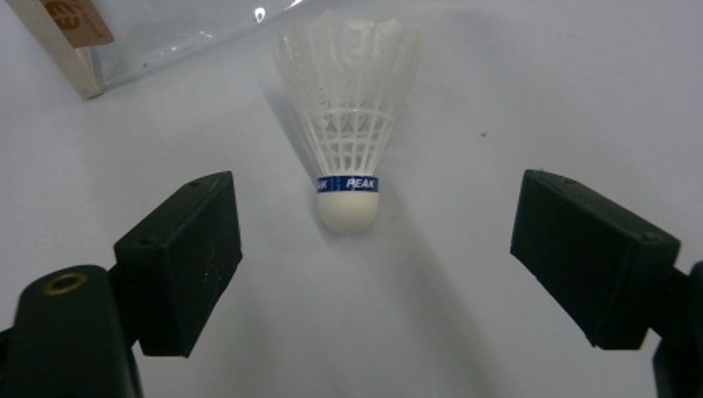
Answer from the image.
**Camera distance of the shuttlecock at pixel column 352, row 125, in millimeters? A rough figure will do. Leave out the unit.**
142

**Q: distance between the point at column 460, row 254 and the shuttlecock at pixel column 352, row 125, in millimeters? A rough figure will do. Leave out the unit.**
73

**What's the distance from my viewpoint to the point at column 523, row 32, in millimeters? A rough figure will do. Leave out the unit.**
192

**How far does the camera sit from the point at column 136, row 121, in millimeters? A rough figure will do. Leave out the unit.**
183

**Quick sanity check: the point at column 35, row 198 more than 80 mm out from the camera? Yes or no?**
yes

**What depth does the camera see the point at column 226, row 20 at, in millimeters? A rough figure will do. Leave out the unit.**
200

**Which is at a greater distance from the camera, the point at column 615, row 176 or the point at column 168, row 305?**
point at column 615, row 176

